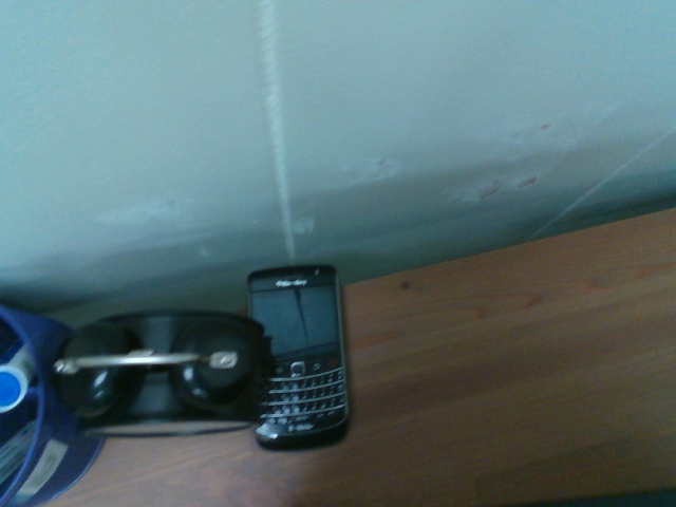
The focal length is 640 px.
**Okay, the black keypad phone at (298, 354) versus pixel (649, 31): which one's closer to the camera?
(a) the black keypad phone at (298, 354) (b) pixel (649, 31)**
b

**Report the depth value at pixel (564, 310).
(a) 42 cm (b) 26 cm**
a

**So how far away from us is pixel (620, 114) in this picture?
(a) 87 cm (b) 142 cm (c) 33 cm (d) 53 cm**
c

